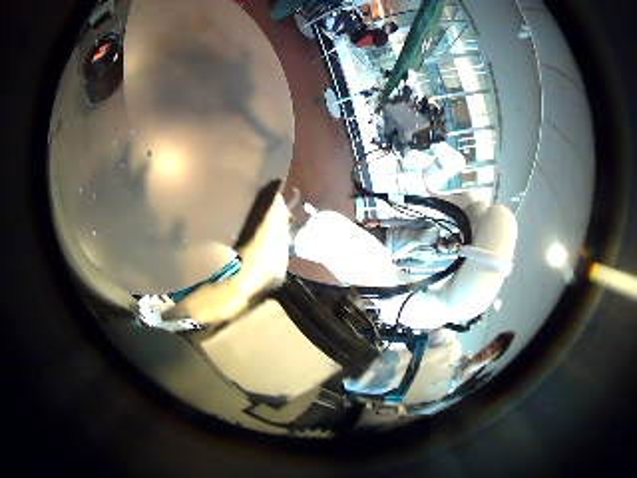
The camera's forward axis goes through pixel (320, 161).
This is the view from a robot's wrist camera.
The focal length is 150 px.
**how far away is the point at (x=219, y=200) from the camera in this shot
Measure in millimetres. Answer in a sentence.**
The photo places the point at (x=219, y=200) at a depth of 309 mm.

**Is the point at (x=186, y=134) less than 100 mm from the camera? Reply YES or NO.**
NO

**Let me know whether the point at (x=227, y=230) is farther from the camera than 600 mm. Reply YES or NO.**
NO

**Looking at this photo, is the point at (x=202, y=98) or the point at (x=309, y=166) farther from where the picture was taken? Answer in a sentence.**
Of the point at (x=202, y=98) and the point at (x=309, y=166), the more remote from the camera is the point at (x=309, y=166).

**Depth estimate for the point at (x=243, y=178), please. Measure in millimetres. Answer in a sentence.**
The distance between the lens and the point at (x=243, y=178) is 373 mm.

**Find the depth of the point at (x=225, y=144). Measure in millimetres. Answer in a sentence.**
Looking through the camera, the point at (x=225, y=144) is about 342 mm away.

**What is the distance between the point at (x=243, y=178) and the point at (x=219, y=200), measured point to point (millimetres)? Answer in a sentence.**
The distance separating the point at (x=243, y=178) and the point at (x=219, y=200) is roughly 86 mm.

